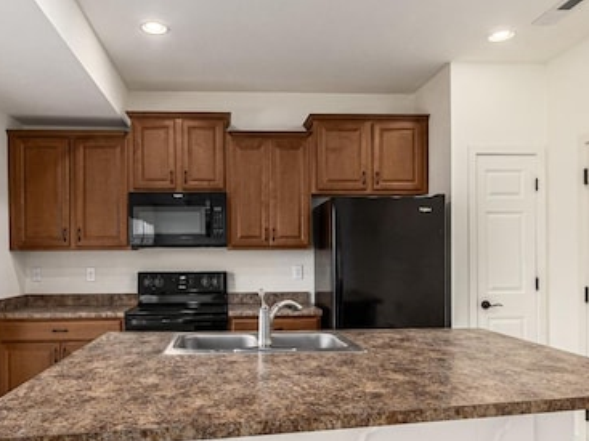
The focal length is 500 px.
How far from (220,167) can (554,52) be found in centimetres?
238

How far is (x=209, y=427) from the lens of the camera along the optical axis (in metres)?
1.07

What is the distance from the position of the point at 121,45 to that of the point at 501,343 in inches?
105

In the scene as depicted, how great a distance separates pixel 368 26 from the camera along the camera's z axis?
2.99 m

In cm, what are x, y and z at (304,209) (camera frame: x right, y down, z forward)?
(6, -8, 382)

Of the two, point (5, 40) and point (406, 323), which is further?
point (406, 323)

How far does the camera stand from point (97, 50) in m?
2.93

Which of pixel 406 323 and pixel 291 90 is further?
pixel 291 90

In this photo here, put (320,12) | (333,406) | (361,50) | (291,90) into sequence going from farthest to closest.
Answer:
(291,90), (361,50), (320,12), (333,406)

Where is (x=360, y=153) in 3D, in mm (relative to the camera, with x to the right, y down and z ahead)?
(480, -501, 3850)

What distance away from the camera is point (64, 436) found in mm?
976

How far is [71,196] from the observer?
3589 millimetres

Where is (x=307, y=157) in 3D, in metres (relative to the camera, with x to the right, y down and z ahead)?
(0.09, -0.47, 3.86)

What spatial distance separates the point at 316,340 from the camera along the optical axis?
7.31 ft

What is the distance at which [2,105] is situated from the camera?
130 inches

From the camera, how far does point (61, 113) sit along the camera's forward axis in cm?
349

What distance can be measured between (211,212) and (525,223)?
220cm

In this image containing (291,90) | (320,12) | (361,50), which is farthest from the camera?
(291,90)

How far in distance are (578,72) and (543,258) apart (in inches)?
48.2

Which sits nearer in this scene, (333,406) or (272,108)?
(333,406)

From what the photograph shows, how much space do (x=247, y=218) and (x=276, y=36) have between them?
1.33 metres

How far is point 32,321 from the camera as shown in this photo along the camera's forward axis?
3.23 meters

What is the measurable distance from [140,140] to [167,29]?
1010 mm
